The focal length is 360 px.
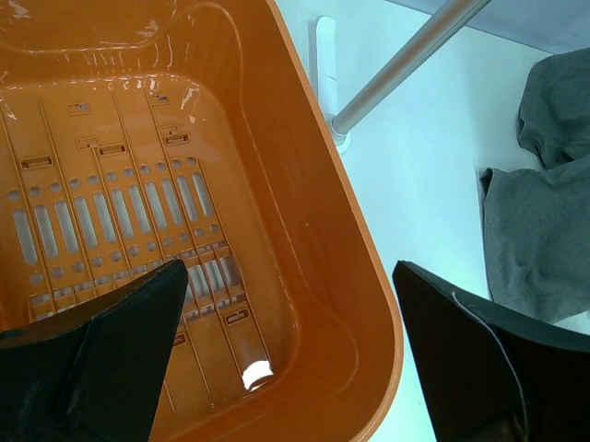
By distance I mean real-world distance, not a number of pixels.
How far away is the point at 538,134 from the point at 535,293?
0.31 meters

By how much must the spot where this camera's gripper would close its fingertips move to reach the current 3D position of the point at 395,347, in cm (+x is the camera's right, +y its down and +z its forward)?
(7.0, 6.5, 9.5)

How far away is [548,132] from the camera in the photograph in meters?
0.64

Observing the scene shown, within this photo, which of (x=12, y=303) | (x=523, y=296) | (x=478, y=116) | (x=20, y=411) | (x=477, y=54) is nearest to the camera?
(x=20, y=411)

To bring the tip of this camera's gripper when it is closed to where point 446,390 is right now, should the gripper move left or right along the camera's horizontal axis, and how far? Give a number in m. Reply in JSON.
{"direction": "right", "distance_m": 0.045}

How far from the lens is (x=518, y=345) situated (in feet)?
0.23

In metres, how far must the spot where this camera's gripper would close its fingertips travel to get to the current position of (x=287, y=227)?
0.21

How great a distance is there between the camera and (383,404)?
23.0cm

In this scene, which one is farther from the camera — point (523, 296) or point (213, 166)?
point (523, 296)

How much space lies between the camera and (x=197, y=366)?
0.33m

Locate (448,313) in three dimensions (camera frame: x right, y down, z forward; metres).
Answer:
(0.042, 0.025, 0.099)

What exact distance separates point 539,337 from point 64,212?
1.198 feet

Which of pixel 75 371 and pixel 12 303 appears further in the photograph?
pixel 12 303

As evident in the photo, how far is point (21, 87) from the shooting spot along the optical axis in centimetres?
33.0

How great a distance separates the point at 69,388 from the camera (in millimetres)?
72

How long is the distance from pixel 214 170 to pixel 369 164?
216mm

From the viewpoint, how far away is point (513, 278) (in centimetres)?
50.8

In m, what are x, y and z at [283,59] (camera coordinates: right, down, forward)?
(-0.010, -0.132, 0.287)

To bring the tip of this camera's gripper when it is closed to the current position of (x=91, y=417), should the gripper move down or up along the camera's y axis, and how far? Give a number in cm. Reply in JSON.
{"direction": "down", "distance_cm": 2.4}

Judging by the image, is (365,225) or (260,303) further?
(260,303)

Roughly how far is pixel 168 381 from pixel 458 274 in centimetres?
39.2

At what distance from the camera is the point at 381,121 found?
0.52 meters

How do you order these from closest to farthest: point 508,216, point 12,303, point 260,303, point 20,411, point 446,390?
point 20,411 < point 446,390 < point 12,303 < point 260,303 < point 508,216

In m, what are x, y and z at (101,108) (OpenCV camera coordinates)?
(-0.195, -0.117, 0.358)

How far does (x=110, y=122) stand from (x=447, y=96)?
1.664 feet

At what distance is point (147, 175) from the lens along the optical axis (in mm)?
361

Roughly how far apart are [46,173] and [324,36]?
1.263ft
